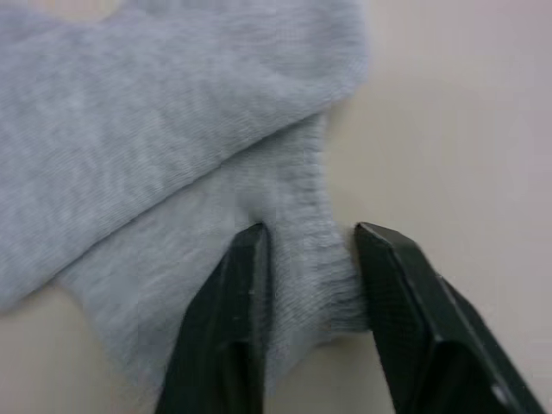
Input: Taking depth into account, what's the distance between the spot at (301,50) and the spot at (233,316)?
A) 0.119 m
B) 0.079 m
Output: B) 0.079 m
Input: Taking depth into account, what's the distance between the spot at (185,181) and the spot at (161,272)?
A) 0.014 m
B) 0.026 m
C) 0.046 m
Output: B) 0.026 m
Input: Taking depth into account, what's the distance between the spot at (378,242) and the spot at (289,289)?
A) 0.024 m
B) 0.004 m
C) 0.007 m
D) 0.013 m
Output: A) 0.024 m
